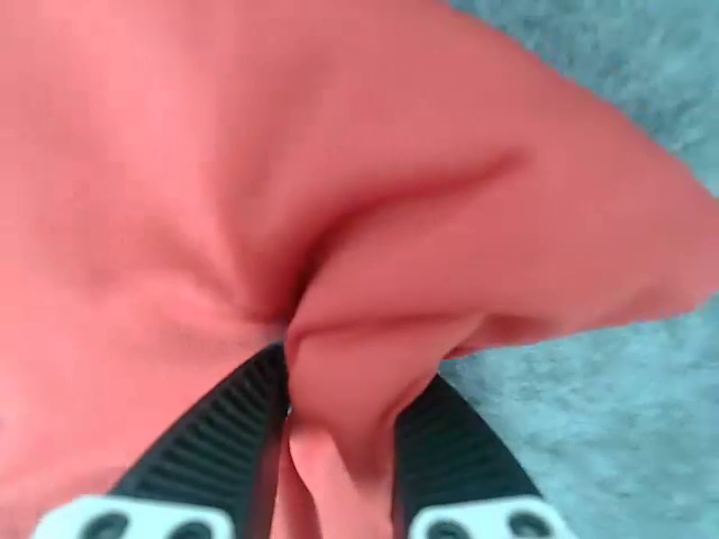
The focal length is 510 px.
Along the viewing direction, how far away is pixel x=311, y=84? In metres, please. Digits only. 0.093
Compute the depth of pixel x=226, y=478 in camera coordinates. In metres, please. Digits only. 0.083
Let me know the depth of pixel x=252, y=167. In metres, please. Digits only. 0.104
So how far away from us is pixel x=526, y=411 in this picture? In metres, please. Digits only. 0.136
